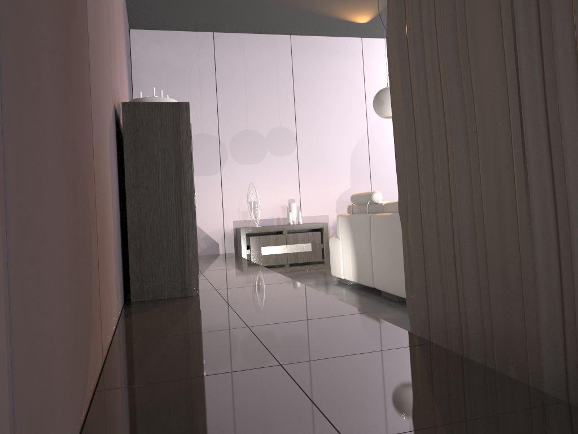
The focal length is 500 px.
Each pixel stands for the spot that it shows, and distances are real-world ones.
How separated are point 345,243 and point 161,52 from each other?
3.34 meters

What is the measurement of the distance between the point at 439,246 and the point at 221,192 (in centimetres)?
456

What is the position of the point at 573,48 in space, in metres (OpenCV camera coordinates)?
(0.69, -0.35, 1.22)

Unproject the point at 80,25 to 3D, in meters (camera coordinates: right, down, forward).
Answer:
(-0.59, -0.47, 1.42)

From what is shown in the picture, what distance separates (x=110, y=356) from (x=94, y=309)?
0.95ft

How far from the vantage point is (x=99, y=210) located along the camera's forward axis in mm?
1687

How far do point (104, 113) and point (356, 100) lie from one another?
503cm

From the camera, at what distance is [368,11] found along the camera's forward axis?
19.2 feet

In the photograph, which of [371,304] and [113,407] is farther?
[371,304]

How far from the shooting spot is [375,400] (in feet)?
3.73

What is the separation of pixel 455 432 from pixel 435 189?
3.32ft

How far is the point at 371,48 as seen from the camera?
680 centimetres

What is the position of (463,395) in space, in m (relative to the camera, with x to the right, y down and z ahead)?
(0.40, 0.46, 1.13)

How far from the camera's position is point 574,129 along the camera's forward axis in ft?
3.99

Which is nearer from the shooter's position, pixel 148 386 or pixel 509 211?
pixel 148 386

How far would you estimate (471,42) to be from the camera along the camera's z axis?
1551 millimetres

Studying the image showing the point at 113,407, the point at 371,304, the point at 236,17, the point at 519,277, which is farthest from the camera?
the point at 236,17

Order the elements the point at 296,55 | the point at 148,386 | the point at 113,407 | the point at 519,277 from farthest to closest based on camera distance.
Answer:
the point at 296,55 → the point at 519,277 → the point at 148,386 → the point at 113,407

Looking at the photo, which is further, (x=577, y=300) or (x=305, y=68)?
(x=305, y=68)

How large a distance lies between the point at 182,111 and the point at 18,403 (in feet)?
7.50

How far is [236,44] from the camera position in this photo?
6308 millimetres

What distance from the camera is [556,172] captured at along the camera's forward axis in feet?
4.18

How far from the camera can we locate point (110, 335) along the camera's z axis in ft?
6.12
